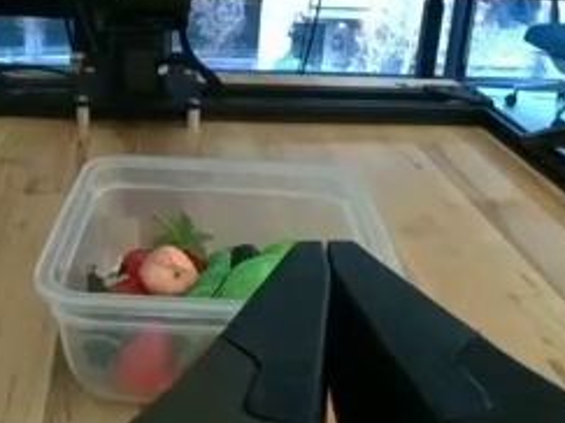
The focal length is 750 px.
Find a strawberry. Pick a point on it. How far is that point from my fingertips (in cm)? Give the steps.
Where the fingertips would meet: at (334, 273), depth ≈ 10.9 cm
Strawberry: at (145, 359), depth ≈ 34.0 cm
Forward = object depth − fingertip depth = 34.0 − 10.9 = 23.1 cm
Right of the fingertips ≈ -6.3 cm
Down from the fingertips ≈ 7.8 cm
Distance = √(forward² + right² + down²) = √(23.1² + (-6.3)² + 7.8²) = 25.2 cm
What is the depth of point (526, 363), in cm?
41.4
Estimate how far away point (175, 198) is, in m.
0.477
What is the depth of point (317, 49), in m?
3.741
